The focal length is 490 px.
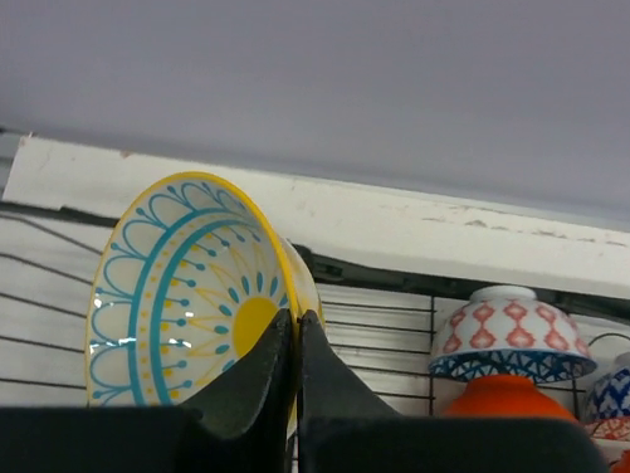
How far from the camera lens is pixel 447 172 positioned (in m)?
0.45

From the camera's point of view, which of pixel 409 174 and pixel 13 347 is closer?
pixel 13 347

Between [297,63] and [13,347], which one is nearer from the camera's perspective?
[297,63]

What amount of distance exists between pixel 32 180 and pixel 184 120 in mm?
148

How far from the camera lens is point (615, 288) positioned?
462mm

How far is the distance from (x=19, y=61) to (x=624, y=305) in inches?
19.22

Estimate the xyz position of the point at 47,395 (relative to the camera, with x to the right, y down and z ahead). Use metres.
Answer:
(-0.207, 0.123, 0.372)

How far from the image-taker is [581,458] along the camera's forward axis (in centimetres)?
3.3

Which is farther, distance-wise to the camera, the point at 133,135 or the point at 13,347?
the point at 133,135

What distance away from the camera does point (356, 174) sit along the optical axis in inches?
18.26

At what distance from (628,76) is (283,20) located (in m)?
0.21

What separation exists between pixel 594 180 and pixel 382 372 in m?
0.25

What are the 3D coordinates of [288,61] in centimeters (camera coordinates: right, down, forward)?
(-1.7, -11.2, 31.9)

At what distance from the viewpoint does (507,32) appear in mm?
277

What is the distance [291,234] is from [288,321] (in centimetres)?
30.7

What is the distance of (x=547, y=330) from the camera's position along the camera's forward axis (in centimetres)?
31.4

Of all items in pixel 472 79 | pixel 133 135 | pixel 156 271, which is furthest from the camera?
pixel 133 135

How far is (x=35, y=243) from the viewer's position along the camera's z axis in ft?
1.34

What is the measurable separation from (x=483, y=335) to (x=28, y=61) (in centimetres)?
36.1

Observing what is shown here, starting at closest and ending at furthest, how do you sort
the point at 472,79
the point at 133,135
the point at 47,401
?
1. the point at 472,79
2. the point at 47,401
3. the point at 133,135

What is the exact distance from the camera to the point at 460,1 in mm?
261

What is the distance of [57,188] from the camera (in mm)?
425

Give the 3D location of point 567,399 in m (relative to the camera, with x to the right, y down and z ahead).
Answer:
(0.211, 0.136, 0.398)
